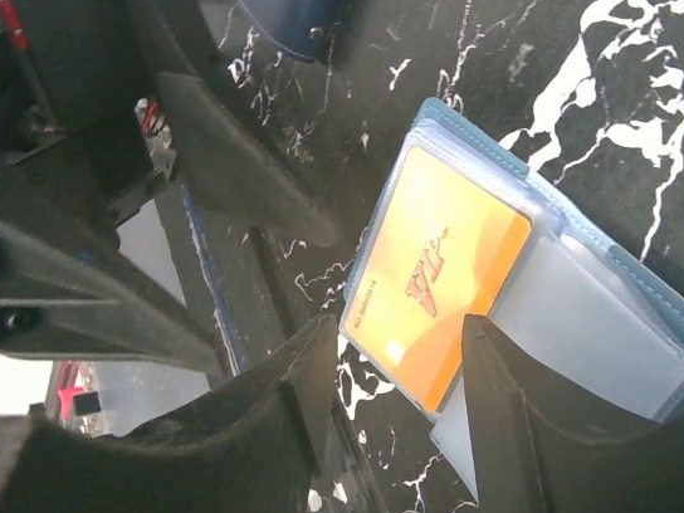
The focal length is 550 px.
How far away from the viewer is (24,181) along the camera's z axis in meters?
0.16

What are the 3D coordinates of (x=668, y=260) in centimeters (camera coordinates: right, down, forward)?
(9.0, 0.1, 14.0)

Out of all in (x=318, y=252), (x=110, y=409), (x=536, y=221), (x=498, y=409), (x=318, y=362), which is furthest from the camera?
(x=110, y=409)

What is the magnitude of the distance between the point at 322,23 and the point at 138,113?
0.10m

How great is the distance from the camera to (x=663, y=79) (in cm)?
13.9

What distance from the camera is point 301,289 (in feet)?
1.01

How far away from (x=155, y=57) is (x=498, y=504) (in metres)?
0.19

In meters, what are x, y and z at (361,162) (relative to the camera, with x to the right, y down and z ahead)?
(0.010, -0.044, 0.255)

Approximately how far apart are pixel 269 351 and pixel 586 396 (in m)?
0.28

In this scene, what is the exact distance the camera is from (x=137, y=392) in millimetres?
600

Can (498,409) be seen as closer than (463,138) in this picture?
Yes

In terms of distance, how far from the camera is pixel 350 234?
265mm

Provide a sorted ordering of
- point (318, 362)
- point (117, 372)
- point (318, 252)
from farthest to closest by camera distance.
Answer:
point (117, 372)
point (318, 252)
point (318, 362)

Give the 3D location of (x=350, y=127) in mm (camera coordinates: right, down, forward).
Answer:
(5, -61, 261)

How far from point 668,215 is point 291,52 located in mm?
195

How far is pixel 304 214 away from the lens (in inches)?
8.46

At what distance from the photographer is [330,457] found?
0.30 m

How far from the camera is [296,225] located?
8.70 inches

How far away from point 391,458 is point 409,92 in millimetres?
161

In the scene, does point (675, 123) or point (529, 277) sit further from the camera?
point (529, 277)

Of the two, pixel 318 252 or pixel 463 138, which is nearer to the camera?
pixel 463 138

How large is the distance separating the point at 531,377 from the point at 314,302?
211 millimetres

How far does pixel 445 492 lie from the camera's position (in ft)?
0.71
